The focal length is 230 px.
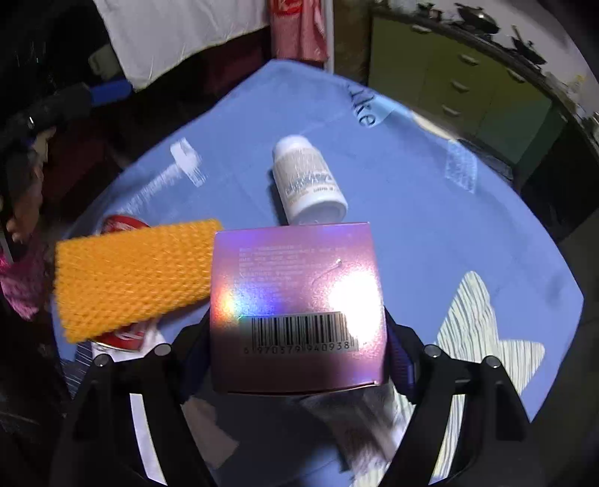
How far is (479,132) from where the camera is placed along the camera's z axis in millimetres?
1074

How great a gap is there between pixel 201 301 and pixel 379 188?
19.1cm

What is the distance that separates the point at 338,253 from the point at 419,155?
7.76 inches

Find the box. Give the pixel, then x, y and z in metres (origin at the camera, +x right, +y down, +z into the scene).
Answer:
[297,311], at (0.000, 0.026, 0.090)

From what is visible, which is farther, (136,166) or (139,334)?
(136,166)

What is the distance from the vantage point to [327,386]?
0.08 m

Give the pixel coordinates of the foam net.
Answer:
[133, 277]

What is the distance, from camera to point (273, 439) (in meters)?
0.12

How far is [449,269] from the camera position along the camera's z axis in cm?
16.6

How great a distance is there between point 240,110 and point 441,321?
362 mm

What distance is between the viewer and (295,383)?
80 millimetres

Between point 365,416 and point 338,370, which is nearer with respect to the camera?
point 338,370

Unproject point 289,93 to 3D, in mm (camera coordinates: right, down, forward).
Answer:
(-10, -232, 296)

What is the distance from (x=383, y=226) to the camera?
19.0 cm

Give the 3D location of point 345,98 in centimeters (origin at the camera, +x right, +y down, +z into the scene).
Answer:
(6.7, -20.4, 26.6)

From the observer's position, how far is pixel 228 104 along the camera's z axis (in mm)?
312

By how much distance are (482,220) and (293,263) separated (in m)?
0.21

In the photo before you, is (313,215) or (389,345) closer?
(389,345)

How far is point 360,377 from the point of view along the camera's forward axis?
0.262 feet
